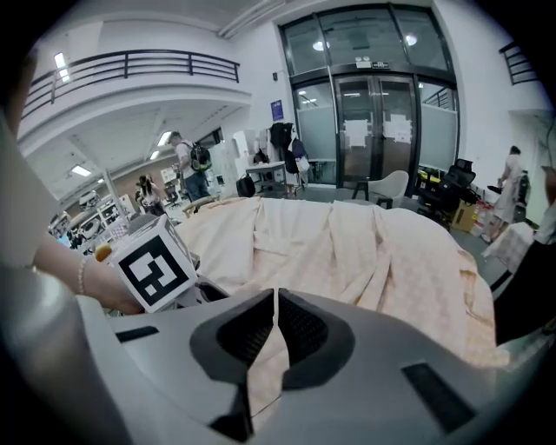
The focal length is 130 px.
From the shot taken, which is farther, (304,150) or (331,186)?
(331,186)

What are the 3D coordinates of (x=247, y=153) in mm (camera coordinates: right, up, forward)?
(-754, 1852, 3037)

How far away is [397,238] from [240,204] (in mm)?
667

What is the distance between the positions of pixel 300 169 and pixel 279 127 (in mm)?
995

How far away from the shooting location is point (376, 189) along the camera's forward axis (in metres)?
1.099

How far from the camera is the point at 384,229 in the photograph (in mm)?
303

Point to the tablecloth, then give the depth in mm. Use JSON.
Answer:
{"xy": [365, 243], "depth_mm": 271}

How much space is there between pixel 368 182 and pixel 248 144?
2955mm

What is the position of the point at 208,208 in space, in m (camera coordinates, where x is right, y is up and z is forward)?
(-0.386, 0.103, 0.685)

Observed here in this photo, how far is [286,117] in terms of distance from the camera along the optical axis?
7.797ft

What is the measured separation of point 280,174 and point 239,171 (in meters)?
1.631

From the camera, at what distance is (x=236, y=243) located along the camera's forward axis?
382 millimetres

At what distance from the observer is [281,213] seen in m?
0.522

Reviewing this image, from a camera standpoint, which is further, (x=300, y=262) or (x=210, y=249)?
(x=210, y=249)

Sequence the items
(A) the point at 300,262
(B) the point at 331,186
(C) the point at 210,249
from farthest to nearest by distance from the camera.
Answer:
(B) the point at 331,186, (C) the point at 210,249, (A) the point at 300,262

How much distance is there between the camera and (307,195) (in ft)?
8.906

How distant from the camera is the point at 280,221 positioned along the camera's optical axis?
46.7 centimetres

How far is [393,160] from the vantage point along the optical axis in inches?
77.37
